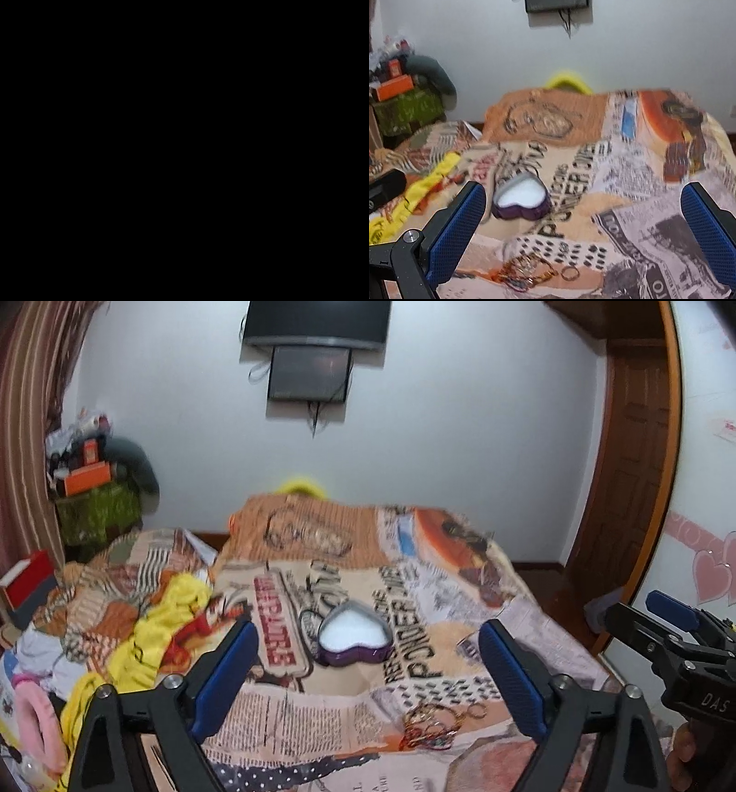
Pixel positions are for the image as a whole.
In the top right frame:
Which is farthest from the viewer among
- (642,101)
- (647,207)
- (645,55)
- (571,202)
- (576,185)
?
(645,55)

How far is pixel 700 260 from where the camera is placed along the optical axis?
0.263m

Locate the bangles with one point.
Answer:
[526,269]

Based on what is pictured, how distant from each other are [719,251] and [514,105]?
781mm

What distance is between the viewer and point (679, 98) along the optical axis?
76.8cm

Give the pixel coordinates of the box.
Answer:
(521, 199)

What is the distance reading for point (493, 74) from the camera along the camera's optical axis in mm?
1641

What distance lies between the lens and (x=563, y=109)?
86.1 centimetres

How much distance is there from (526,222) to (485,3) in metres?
1.536

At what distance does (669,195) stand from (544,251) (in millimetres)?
245

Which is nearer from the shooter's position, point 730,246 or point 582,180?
point 730,246

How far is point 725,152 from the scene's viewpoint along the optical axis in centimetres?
53.8

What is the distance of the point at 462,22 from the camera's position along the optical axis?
149.3cm

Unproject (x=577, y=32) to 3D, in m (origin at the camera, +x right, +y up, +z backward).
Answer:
(0.147, 0.717, -1.372)

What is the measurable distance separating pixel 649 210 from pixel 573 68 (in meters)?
1.288

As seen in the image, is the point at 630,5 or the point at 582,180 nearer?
the point at 582,180

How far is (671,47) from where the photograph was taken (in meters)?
1.271

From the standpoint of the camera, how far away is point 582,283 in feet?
0.821

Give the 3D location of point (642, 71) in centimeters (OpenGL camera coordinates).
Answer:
(56.7, 49.0, -139.9)
